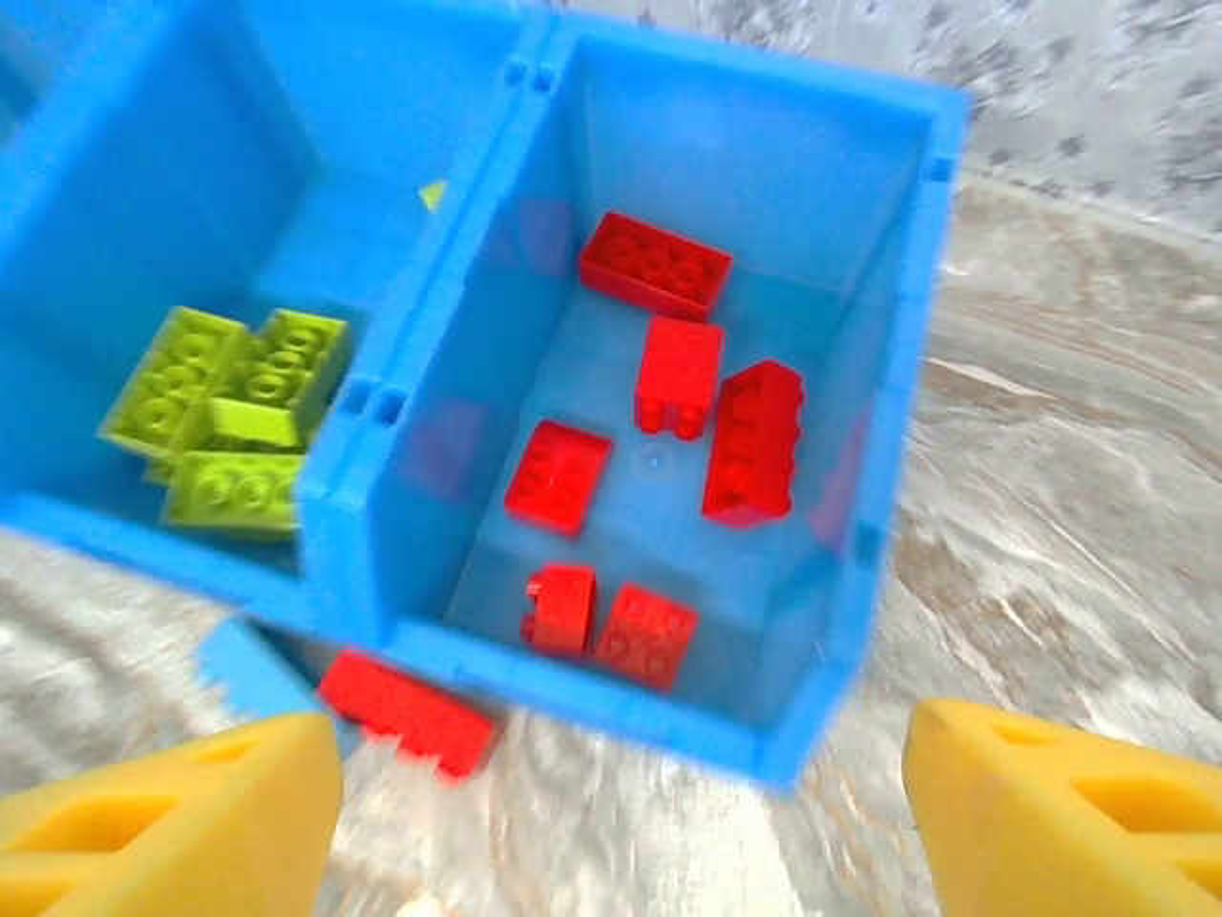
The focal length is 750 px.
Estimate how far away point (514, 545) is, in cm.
31.5
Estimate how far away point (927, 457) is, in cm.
33.0
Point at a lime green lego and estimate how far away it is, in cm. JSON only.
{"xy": [273, 396], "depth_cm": 29.7}
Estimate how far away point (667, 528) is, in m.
0.316
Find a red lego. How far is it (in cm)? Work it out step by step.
Pixel: (634, 262)
Opposite edges: (587, 244), (719, 294)
Span in the image = sqrt((719 - 587)^2 + (294 - 244)^2) = 141 px
Physical span: about 6.4 cm
Depth = focal length * physical span / span in the image = 750 * 6.4 / 141 = 34.0 cm
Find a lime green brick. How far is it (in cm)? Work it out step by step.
Pixel: (159, 415)
Opposite edges: (141, 454), (211, 315)
Span in the image = sqrt((211 - 141)^2 + (454 - 315)^2) = 156 px
Physical span: about 6.5 cm
Depth = focal length * physical span / span in the image = 750 * 6.5 / 156 = 31.2 cm
